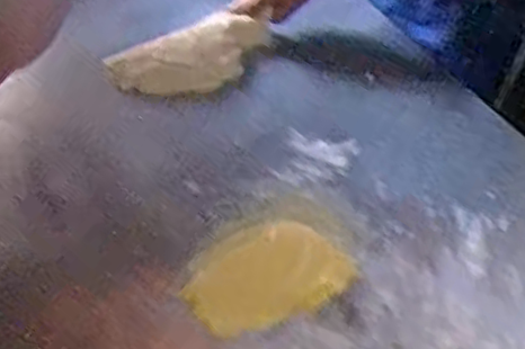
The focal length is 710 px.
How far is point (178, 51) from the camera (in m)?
0.855
